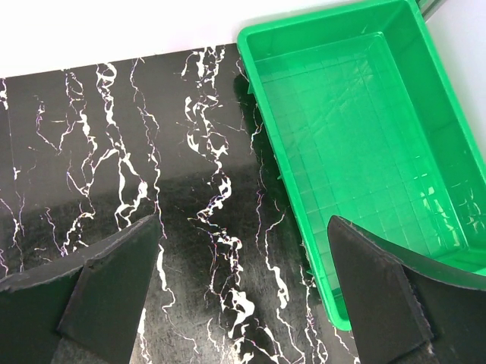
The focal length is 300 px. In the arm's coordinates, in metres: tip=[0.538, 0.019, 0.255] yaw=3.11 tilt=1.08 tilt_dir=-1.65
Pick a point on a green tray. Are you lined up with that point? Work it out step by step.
Green tray: at (357, 152)
Spot straight below the gripper: (230, 239)
Error right in the image ≈ 0.176 m
Error up in the image ≈ 0.119 m
Image right, in the arm's axes = (cos(yaw), sin(yaw)) = (cos(3.11), sin(3.11)) = (-1.000, 0.032)
Image up, in the arm's axes = (-sin(yaw), cos(yaw)) = (-0.032, -1.000)
Move = error right · image right + error up · image up = 0.176 · (-1.000, 0.032) + 0.119 · (-0.032, -1.000) = (-0.180, -0.113) m
Target = tip + move = (0.538, 0.019) + (-0.180, -0.113) = (0.358, -0.094) m
Distance to move = √((-0.180)² + (-0.113)²) = 0.213 m
Lined up (within 0.02 m)? 0.213 ≥ 0.02, so no
